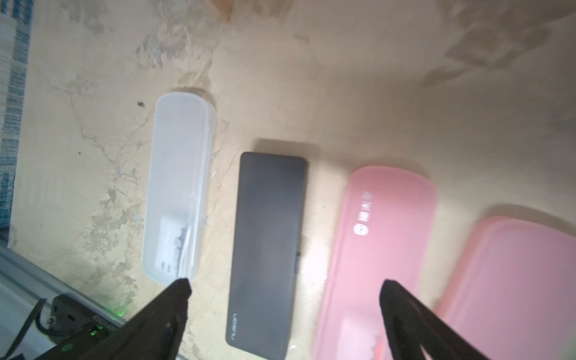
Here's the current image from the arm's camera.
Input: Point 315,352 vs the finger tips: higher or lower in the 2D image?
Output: Lower
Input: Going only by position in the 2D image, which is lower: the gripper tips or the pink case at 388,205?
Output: The gripper tips
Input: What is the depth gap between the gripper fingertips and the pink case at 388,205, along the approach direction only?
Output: Roughly 3.5in
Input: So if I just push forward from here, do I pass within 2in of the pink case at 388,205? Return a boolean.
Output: False
